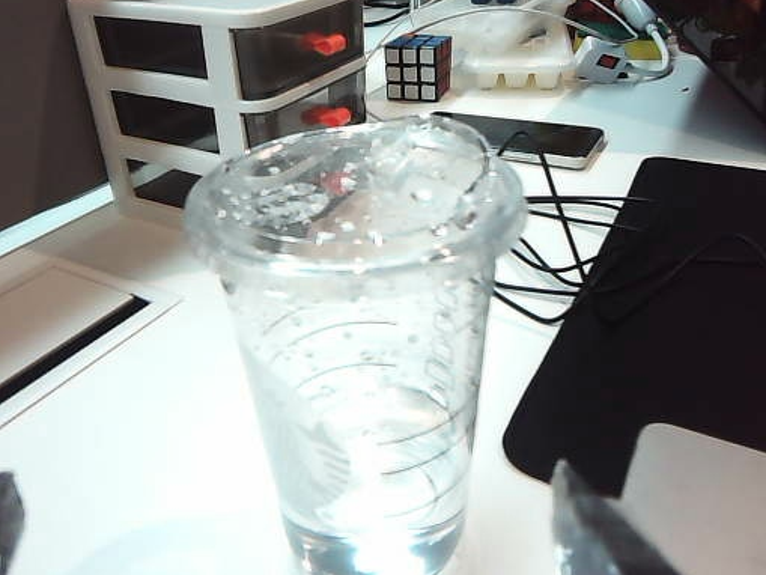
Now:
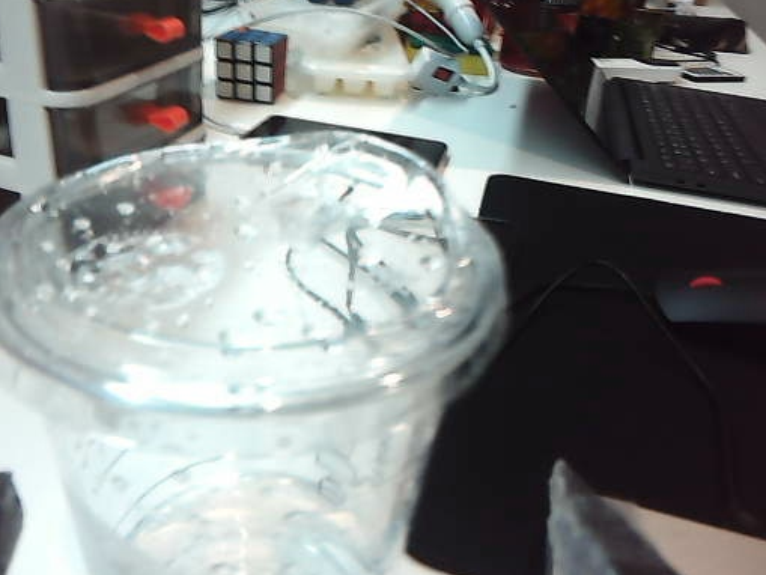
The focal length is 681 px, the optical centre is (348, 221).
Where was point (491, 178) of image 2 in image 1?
[645, 161]
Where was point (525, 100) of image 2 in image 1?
[699, 82]
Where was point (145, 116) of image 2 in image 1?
[316, 117]
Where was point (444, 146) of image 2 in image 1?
[601, 132]
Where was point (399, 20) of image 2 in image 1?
[565, 12]
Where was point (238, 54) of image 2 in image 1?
[405, 59]
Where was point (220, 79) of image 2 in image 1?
[390, 82]
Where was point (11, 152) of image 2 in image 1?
[218, 150]
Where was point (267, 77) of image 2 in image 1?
[431, 77]
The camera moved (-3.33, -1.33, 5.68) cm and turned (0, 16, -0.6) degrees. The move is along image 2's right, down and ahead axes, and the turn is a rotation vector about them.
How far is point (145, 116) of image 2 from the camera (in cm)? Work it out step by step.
Same point in image 1: (316, 117)
Lens distortion: small
Without the rotation = (316, 117) rotated by (0, -16, 0.6) degrees = (119, 110)
Disparity in x = 119 - 145 = -26 px
Pixels from centre = 119 - 348 = -229 px
Depth = (focal length × move right - pixels from centre × move ahead) / disparity = (681 × (-3.33) - (-229) × 5.68) / (-26) = (-2267.73 - (-1300.72)) / (-26) = -967.01 / (-26) = 37.2 cm
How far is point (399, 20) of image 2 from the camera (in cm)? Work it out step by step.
Same point in image 1: (565, 12)
Lens distortion: small
Without the rotation = (565, 12) rotated by (0, -16, 0.6) degrees = (370, 23)
Disparity in x = 370 - 399 = -29 px
Pixels from centre = 370 - 348 = 22 px
Depth = (focal length × move right - pixels from centre × move ahead) / disparity = (681 × (-3.33) - 22 × 5.68) / (-29) = (-2267.73 - 124.96) / (-29) = -2392.69 / (-29) = 82.5 cm
